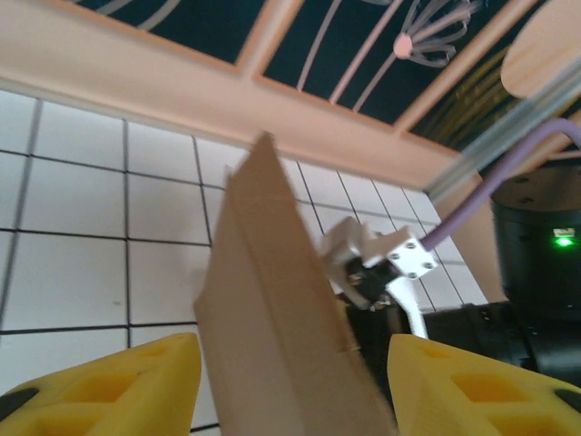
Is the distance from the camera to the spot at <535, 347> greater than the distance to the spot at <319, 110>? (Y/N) N.
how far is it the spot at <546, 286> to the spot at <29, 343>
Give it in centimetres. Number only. 36.8
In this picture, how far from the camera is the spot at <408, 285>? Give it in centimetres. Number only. 18.5
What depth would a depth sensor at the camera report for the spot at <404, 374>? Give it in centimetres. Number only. 8.4
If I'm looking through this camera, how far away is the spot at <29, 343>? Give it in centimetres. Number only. 29.5
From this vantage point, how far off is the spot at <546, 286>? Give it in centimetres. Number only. 17.1
